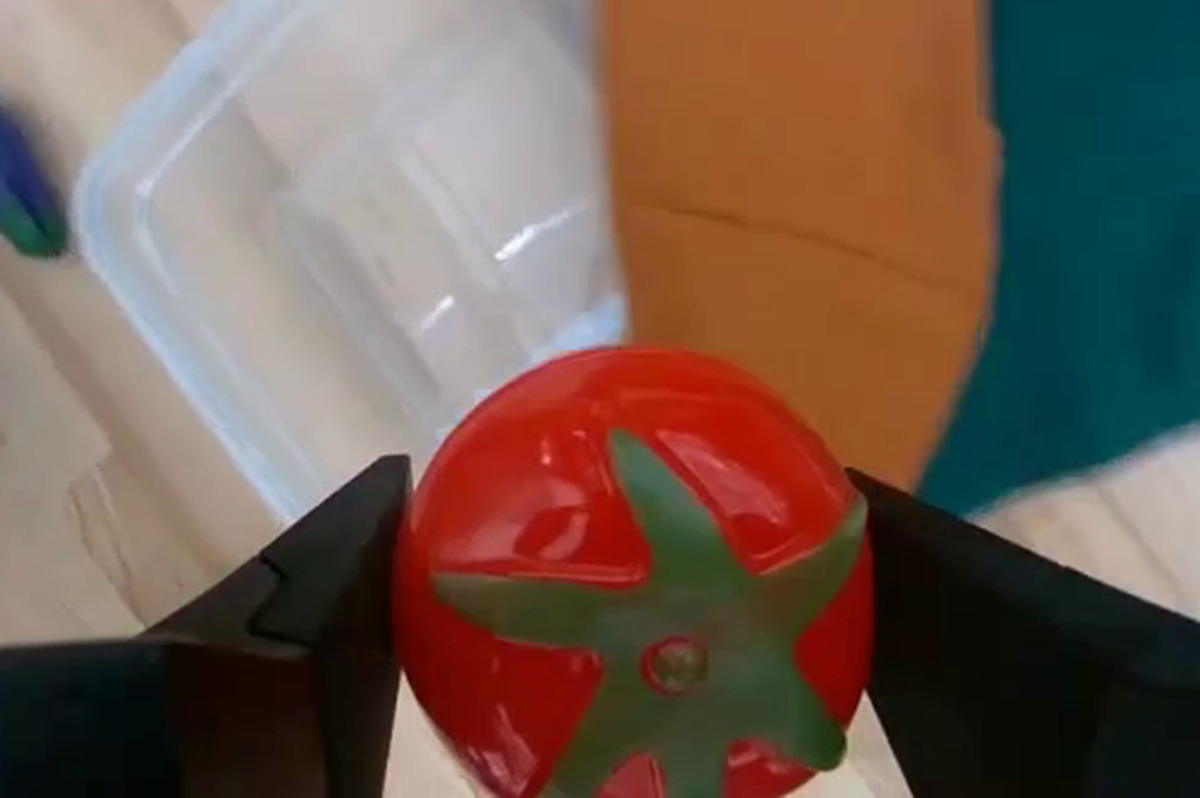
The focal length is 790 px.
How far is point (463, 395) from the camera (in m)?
0.292
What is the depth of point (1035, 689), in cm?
6.9
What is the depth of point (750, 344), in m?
0.180
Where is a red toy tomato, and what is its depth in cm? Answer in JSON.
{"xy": [629, 580], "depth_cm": 7.5}
